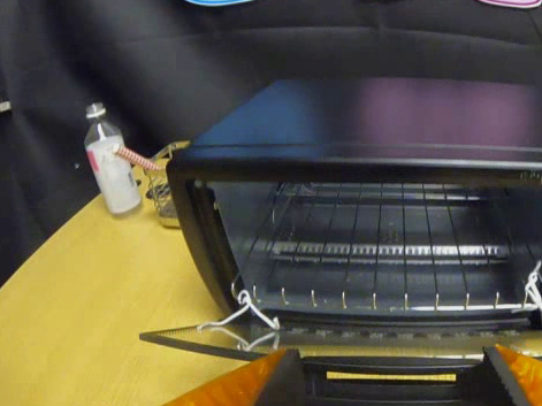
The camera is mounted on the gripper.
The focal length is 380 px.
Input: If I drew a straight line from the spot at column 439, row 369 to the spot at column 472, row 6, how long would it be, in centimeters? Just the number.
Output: 70.6
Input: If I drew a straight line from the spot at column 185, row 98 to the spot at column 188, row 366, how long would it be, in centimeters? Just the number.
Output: 63.9
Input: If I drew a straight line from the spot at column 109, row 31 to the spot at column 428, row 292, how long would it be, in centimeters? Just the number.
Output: 83.9
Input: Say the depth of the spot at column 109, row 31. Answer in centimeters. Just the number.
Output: 70.4
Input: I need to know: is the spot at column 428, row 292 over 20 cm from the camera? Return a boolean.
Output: True
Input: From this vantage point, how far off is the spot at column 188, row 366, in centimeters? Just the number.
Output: 28.4
